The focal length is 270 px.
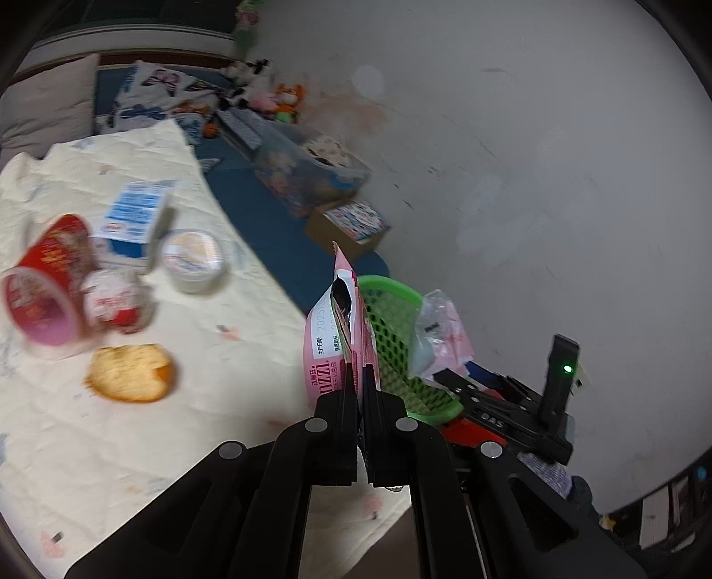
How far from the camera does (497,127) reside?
70.3cm

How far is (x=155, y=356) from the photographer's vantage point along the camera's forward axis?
16.0cm

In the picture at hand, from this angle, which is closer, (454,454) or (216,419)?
(454,454)

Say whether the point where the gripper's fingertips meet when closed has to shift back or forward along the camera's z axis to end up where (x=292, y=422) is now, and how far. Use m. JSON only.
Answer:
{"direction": "forward", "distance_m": 0.081}

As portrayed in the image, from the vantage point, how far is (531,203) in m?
0.731

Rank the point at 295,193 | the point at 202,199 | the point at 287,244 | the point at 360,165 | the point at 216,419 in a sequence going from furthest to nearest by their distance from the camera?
the point at 360,165, the point at 295,193, the point at 287,244, the point at 202,199, the point at 216,419

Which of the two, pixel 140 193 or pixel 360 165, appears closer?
pixel 140 193

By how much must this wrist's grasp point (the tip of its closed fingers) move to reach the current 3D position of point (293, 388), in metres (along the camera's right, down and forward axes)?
(-0.055, 0.041, 0.103)

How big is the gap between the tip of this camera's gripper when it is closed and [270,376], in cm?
12.7

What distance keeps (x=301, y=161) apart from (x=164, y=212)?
711 millimetres

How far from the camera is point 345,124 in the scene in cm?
102.8

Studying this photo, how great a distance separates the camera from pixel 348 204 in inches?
41.49

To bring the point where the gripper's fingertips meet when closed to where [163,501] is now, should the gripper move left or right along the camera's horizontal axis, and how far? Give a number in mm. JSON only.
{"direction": "left", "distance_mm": 47}

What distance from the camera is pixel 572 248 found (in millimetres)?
690

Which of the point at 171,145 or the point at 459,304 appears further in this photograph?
the point at 459,304

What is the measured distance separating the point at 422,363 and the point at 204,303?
0.224 meters

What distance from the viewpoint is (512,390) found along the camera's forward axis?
0.270 m

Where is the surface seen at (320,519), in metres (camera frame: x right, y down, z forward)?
(-0.027, 0.167, 0.162)

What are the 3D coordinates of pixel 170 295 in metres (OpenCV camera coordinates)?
(-0.176, -0.008, 0.220)

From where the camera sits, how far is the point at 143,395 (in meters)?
0.145

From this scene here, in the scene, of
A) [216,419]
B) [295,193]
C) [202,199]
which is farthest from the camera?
[295,193]

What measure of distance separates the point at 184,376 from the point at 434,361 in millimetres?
227

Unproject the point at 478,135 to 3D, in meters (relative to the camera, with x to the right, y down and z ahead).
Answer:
(0.428, -0.583, 0.755)

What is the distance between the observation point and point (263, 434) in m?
0.191

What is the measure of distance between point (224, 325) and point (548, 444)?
0.314 m

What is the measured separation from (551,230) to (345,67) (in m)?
1.118

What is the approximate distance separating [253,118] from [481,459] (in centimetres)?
148.6
